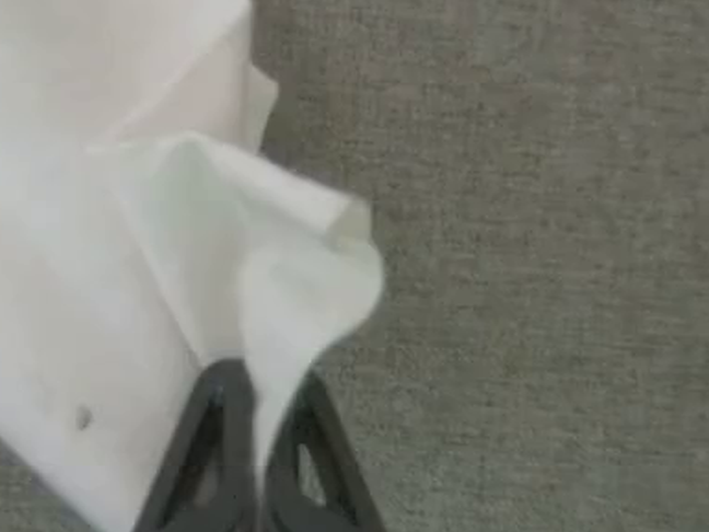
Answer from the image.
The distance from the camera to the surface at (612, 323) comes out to 14cm.
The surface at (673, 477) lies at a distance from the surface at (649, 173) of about 5cm.
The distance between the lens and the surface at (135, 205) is 11cm.
